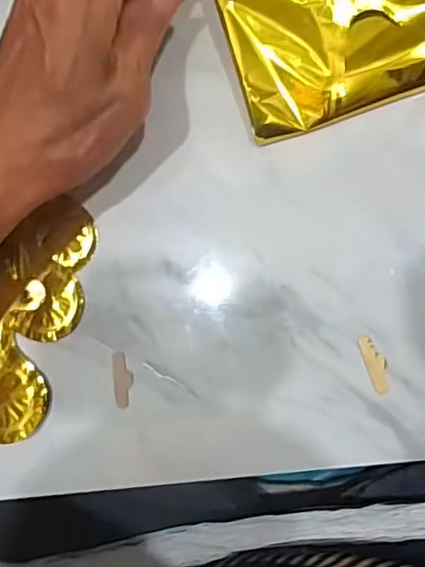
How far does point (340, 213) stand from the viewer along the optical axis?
0.942 ft

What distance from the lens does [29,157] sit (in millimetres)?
241

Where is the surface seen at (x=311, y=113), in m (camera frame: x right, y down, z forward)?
(0.049, -0.085, 0.282)

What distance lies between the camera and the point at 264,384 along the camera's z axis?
0.961 ft

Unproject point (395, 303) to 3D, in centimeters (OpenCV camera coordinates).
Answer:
(8.9, 0.9, 28.3)

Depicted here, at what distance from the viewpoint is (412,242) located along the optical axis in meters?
0.28

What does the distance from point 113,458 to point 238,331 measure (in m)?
0.09

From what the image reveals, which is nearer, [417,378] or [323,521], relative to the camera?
[417,378]

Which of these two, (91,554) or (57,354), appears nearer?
(57,354)

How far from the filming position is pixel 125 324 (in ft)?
1.00

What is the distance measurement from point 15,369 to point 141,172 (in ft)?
0.40

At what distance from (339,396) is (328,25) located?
0.18 m

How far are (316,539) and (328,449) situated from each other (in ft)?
0.73

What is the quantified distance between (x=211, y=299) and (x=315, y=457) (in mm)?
91

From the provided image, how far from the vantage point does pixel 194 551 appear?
48.2 centimetres

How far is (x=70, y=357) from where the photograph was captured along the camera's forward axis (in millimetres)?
308

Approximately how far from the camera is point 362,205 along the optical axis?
11.24 inches

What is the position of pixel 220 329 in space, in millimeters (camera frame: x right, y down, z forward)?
(4, 22, 298)

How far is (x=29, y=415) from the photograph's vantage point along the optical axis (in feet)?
1.00

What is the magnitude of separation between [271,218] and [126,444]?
0.442 feet

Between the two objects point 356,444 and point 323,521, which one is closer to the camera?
point 356,444
